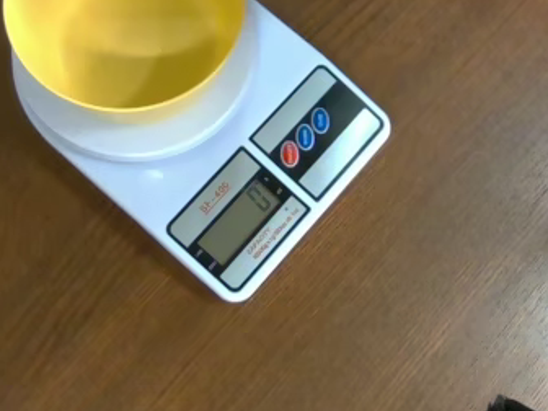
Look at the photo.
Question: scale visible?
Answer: yes

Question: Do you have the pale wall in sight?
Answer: no

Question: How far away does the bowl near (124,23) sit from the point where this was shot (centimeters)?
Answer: 30.6 cm

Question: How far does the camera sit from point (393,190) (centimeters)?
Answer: 34.3 cm

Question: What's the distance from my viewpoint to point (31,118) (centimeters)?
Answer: 30.4 cm

